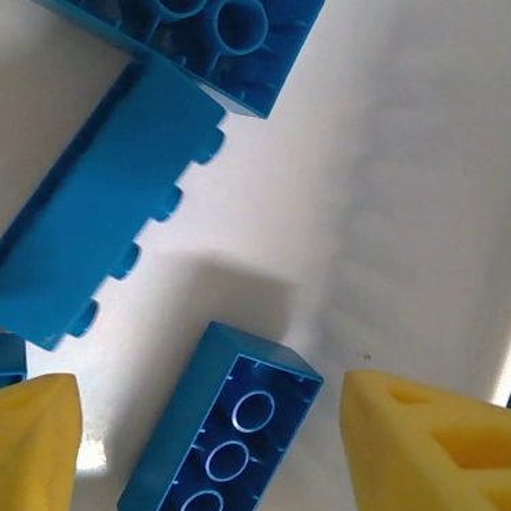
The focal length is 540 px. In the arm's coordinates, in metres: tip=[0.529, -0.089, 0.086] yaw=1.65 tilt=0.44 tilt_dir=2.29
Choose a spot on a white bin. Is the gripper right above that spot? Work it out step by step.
White bin: at (418, 143)
Where the gripper would land: (134, 284)
Error right in the picture ≈ 0.073 m
Error up in the picture ≈ 0.037 m
Picture right, in the arm's axes = (cos(yaw), sin(yaw)) = (cos(1.65), sin(1.65)) = (-0.079, 0.997)
Picture up, in the arm's axes = (-sin(yaw), cos(yaw)) = (-0.997, -0.079)
Move = error right × picture right + error up × picture up = 0.073 × (-0.079, 0.997) + 0.037 × (-0.997, -0.079) = (-0.043, 0.070) m
Goal = tip + move = (0.529, -0.089) + (-0.043, 0.070) = (0.486, -0.019) m
Distance to move = √((-0.043)² + 0.070²) = 0.082 m
Lined up (within 0.02 m)? 0.082 ≥ 0.02, so no
